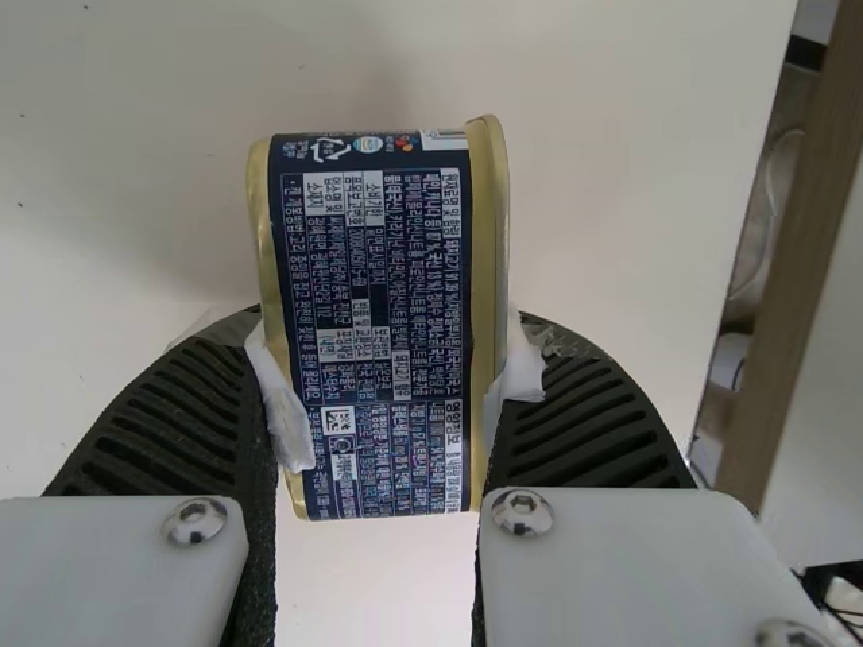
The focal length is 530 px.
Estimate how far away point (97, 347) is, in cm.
15.5
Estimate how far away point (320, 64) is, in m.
0.159
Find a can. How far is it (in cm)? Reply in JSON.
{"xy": [382, 228], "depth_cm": 9.8}
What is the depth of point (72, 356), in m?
0.153
